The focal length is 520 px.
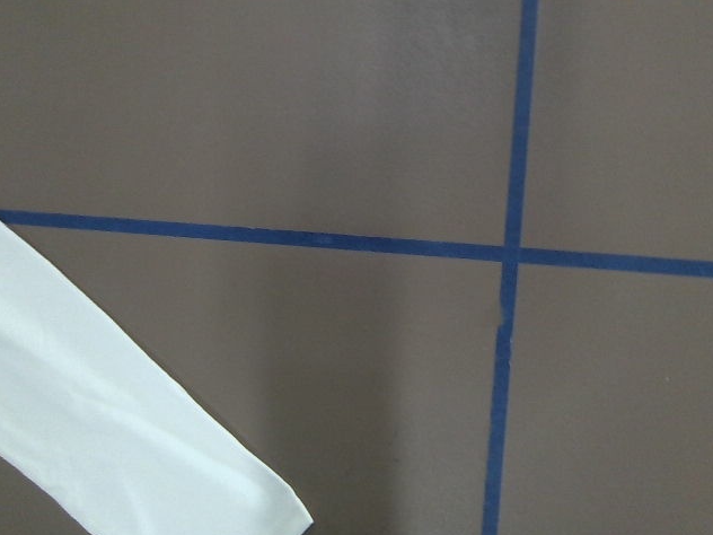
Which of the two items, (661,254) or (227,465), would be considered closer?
(661,254)

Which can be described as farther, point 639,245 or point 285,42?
point 285,42

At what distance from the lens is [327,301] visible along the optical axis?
34.6 centimetres

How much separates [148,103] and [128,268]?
0.379 ft

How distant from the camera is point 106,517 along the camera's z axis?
1.189 feet

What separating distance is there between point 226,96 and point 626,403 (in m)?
0.328

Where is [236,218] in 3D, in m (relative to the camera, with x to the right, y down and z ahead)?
(-0.082, -0.033, 0.354)

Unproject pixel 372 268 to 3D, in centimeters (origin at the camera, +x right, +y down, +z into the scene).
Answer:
(1.1, 0.0, 34.3)

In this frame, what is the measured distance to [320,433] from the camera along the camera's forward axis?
13.62 inches

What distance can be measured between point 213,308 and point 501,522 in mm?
233

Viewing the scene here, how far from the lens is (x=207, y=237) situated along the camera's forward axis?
1.171 feet

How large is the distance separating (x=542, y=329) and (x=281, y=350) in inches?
6.68

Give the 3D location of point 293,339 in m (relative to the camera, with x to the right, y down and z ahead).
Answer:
(-0.042, 0.048, 0.349)

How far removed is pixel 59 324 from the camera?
1.209 feet

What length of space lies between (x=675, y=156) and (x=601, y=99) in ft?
0.186

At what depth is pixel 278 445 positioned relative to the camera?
35.0cm

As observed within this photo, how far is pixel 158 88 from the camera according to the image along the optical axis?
36.2 centimetres

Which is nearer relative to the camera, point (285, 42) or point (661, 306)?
point (661, 306)

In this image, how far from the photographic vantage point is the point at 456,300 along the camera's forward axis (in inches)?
13.24

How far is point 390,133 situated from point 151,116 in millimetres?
167

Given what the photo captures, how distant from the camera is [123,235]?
0.364m
